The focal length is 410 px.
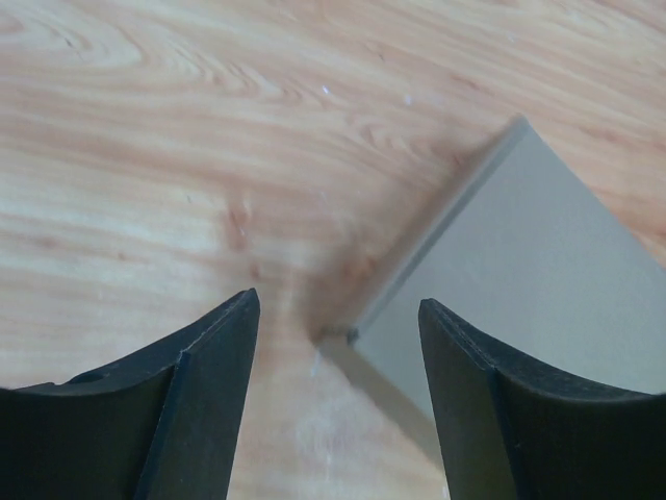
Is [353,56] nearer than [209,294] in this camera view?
No

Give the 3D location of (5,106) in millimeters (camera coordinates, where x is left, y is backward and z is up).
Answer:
(189, -228, 83)

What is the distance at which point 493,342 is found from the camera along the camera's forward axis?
0.100 m

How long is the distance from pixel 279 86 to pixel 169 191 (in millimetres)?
104

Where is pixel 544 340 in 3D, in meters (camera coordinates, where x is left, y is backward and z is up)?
(-0.116, -0.228, -0.049)

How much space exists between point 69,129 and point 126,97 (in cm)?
3.8

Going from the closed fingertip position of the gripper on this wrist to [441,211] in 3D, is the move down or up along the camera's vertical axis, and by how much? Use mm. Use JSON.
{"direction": "up", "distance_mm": 42}

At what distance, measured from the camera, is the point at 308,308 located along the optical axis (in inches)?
10.16

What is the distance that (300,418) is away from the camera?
0.245 meters

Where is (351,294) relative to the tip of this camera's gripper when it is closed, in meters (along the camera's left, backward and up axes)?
(-0.008, -0.119, -0.008)

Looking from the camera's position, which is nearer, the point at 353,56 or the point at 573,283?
the point at 573,283

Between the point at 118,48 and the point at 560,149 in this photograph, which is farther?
the point at 560,149

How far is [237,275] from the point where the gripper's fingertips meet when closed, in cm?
11.7

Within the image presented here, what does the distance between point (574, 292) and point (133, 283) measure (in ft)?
0.848

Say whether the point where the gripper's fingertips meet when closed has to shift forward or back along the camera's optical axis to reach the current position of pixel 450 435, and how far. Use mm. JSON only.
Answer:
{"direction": "back", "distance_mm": 40}

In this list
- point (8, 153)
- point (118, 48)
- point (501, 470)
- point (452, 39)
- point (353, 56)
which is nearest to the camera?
point (501, 470)

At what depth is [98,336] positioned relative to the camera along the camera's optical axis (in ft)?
0.728

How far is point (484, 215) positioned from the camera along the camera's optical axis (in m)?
0.233

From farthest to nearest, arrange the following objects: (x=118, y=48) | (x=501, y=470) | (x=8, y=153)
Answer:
(x=118, y=48)
(x=8, y=153)
(x=501, y=470)

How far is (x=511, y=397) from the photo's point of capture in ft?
0.230

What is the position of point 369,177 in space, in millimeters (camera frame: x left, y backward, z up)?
(-21, -286, 53)

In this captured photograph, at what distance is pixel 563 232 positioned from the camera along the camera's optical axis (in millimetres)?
246

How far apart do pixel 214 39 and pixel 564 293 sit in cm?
27.5

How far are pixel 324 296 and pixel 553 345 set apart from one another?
0.451ft

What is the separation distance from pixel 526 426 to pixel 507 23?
1.253 feet

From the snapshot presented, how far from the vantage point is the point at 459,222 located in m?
0.227

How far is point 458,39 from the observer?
0.330 meters
